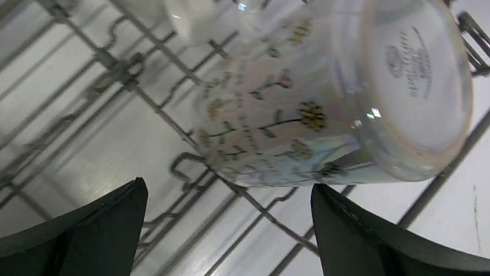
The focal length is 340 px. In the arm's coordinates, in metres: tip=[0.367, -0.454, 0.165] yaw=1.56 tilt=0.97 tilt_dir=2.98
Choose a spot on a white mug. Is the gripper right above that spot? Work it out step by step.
White mug: at (354, 93)
Going straight down, the gripper lands at: (200, 181)
Error right in the picture ≈ 0.033 m
Error up in the picture ≈ 0.033 m
Picture right, in the arm's axes = (cos(yaw), sin(yaw)) = (cos(1.56), sin(1.56)) = (0.011, 1.000)
Picture up, in the arm's axes = (-sin(yaw), cos(yaw)) = (-1.000, 0.011)
Move = error right * picture right + error up * picture up = 0.033 * (0.011, 1.000) + 0.033 * (-1.000, 0.011) = (-0.033, 0.033) m
New position = tip + move = (0.367, -0.454) + (-0.033, 0.033) = (0.334, -0.421) m
Distance to move = sqrt((-0.033)^2 + 0.033^2) = 0.047 m
Lined up (within 0.02 m)? 0.047 >= 0.02, so no
